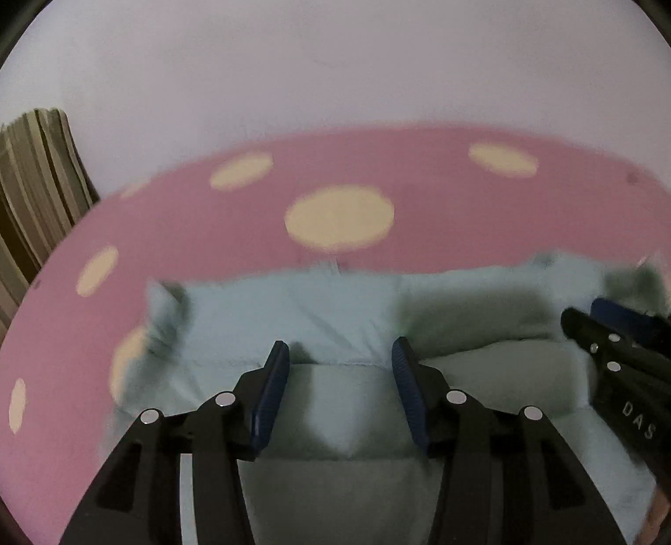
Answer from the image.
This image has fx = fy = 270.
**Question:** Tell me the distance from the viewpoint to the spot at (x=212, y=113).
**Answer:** It's 44.5 cm away.

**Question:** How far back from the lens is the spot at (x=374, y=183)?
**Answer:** 28.6 cm from the camera.

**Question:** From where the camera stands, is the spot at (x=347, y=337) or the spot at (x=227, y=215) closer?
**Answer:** That would be the spot at (x=347, y=337).

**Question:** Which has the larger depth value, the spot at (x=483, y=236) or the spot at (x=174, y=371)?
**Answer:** That's the spot at (x=483, y=236).

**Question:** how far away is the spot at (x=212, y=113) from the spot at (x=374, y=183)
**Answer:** They're about 40.8 cm apart.

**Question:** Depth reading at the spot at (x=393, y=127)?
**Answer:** Roughly 41.3 cm.

